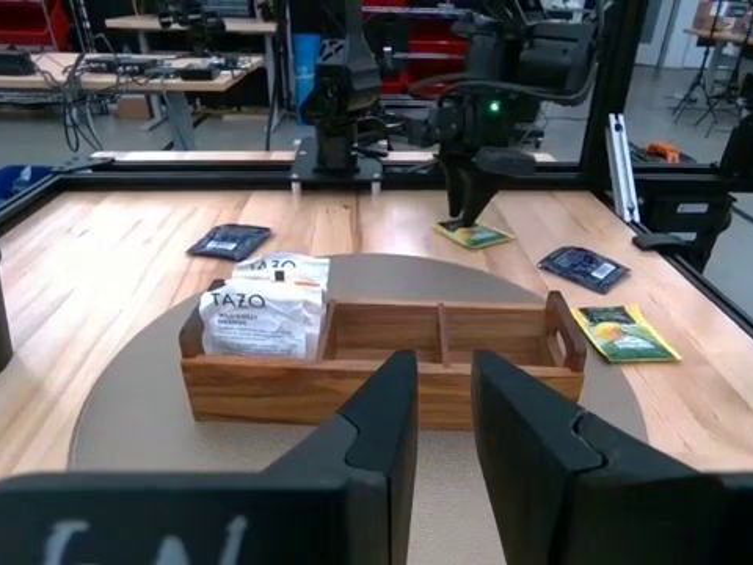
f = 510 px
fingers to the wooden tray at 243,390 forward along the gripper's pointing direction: 17.3 cm
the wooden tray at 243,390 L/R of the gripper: left
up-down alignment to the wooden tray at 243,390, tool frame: 11.0 cm down
